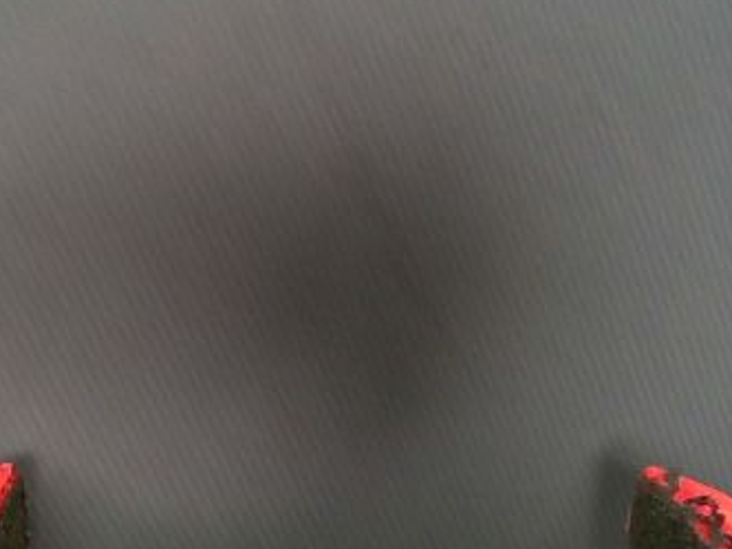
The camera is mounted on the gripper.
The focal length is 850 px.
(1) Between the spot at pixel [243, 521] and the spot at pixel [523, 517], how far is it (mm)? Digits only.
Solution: 37
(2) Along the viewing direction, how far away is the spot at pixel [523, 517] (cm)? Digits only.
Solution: 11.3
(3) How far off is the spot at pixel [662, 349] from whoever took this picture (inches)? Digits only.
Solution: 4.4
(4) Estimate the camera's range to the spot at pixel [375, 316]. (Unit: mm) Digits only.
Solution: 104
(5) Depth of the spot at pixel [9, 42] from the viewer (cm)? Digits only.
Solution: 8.8
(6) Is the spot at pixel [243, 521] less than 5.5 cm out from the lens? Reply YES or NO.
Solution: NO
